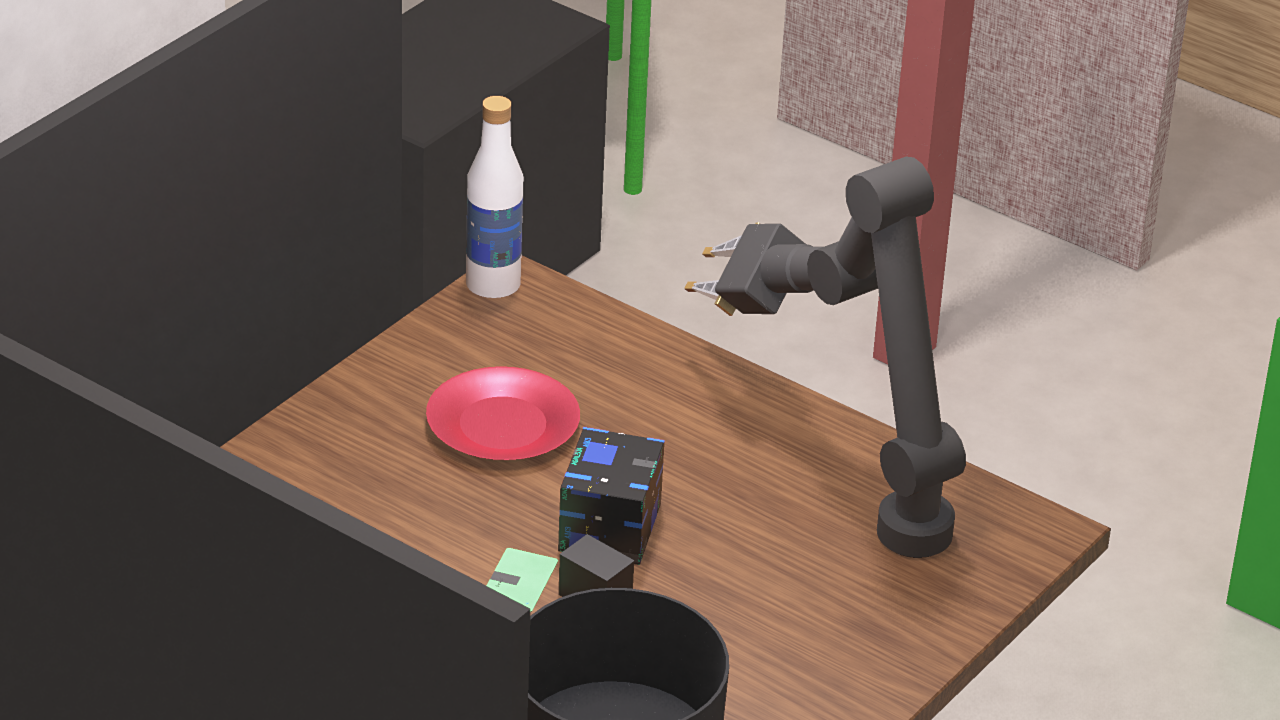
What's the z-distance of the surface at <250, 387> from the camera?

4.00m.

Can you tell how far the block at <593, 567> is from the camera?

3.50m.

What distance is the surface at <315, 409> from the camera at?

3.77m.

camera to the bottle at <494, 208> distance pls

3.88m.

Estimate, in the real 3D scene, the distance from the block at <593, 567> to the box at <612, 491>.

0.09m.

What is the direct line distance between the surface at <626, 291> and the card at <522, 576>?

1.69m.

